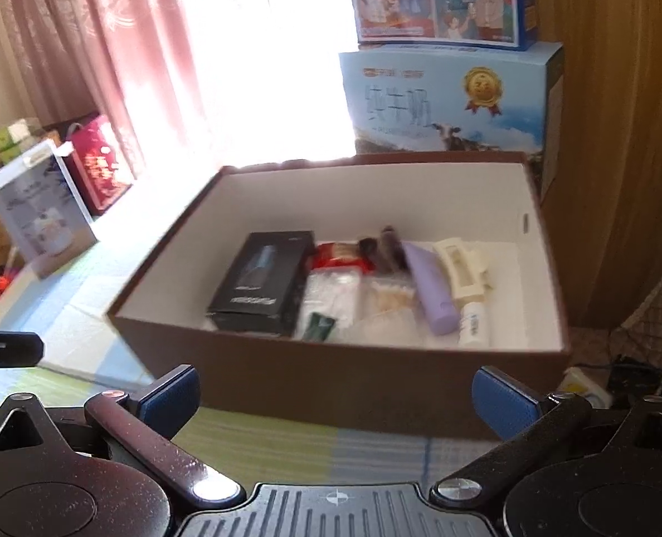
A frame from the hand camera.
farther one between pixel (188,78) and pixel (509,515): pixel (188,78)
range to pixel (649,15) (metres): 0.400
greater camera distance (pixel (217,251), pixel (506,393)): pixel (217,251)
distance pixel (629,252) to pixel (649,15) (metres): 0.468
